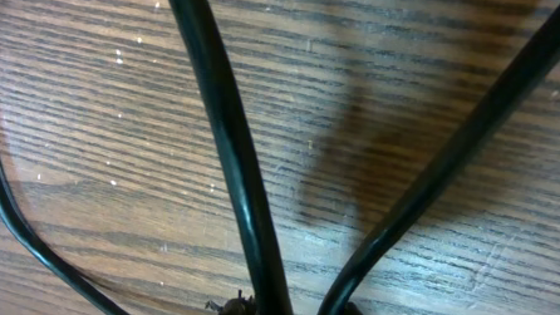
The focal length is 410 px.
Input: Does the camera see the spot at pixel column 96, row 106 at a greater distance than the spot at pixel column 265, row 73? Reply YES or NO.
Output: YES
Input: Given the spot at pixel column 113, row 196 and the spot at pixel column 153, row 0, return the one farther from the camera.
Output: spot at pixel column 113, row 196
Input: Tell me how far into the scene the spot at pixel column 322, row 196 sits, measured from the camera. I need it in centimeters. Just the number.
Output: 10.4
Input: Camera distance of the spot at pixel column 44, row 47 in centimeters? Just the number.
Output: 11.6
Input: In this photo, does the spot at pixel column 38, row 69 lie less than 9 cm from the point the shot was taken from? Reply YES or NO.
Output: NO
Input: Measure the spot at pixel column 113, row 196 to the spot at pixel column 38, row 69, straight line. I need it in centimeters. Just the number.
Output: 4.3
